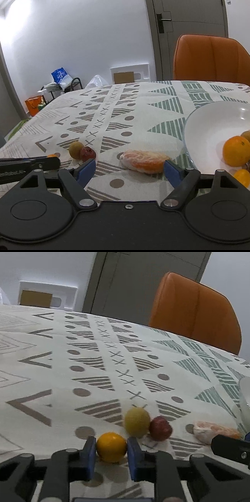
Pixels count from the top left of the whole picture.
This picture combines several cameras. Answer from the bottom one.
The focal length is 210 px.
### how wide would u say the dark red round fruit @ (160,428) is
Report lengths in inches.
0.9

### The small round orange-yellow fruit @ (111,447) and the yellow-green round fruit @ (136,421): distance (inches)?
2.4

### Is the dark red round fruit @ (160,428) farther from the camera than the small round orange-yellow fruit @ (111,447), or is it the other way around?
dark red round fruit

